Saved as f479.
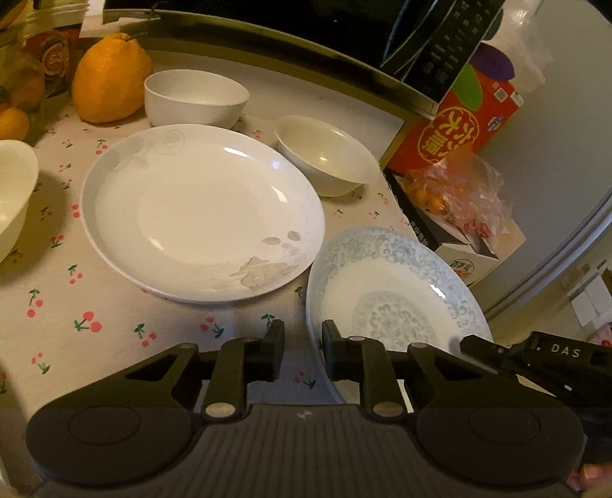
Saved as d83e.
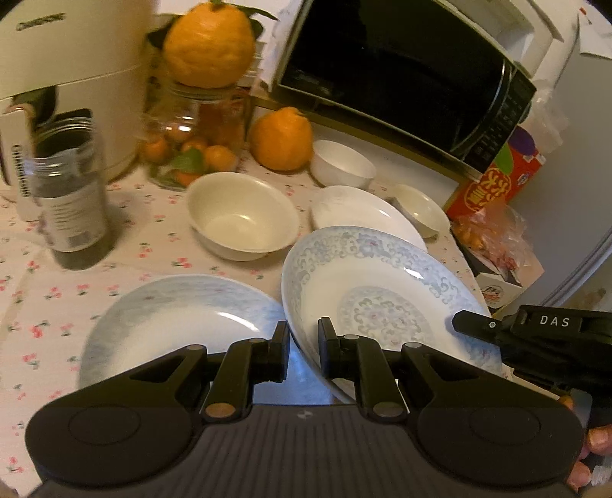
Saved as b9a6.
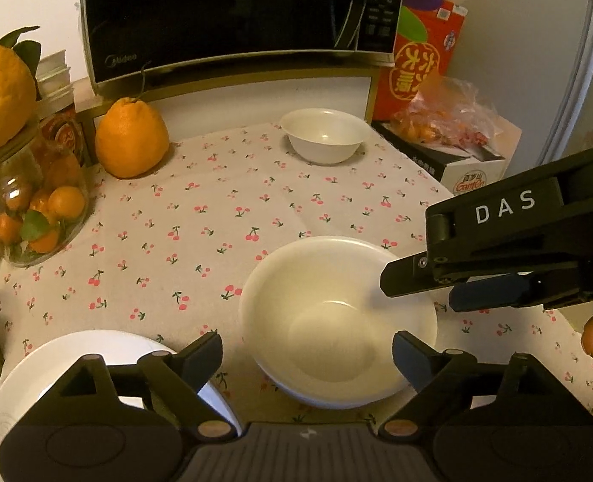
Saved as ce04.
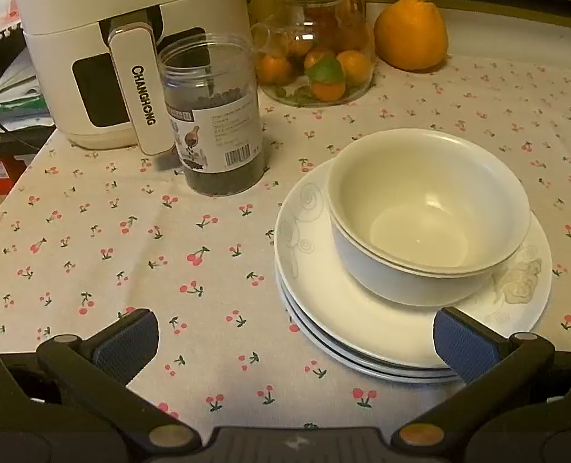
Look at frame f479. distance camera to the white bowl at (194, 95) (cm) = 26.6
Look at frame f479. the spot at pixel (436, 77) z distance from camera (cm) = 29.1
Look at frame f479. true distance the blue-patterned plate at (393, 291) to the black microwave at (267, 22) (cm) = 29.5
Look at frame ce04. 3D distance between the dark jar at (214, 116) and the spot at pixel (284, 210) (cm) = 9.2
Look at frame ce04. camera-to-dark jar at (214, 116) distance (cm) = 29.5
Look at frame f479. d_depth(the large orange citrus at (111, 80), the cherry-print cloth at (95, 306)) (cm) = 5.0
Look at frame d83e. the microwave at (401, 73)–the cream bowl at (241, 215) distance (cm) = 32.6
